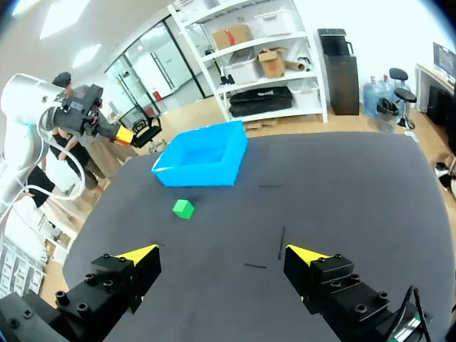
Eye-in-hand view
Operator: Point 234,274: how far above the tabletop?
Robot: about 0.0 cm
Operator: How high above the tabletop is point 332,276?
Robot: about 17.8 cm
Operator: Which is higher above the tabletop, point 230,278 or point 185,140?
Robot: point 185,140
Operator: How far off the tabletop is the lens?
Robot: about 26.6 cm
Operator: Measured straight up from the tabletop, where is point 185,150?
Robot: about 2.2 cm
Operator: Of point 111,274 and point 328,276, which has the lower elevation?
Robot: point 328,276
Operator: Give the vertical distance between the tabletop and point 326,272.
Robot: about 18.2 cm
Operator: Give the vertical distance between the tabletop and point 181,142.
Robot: about 5.2 cm
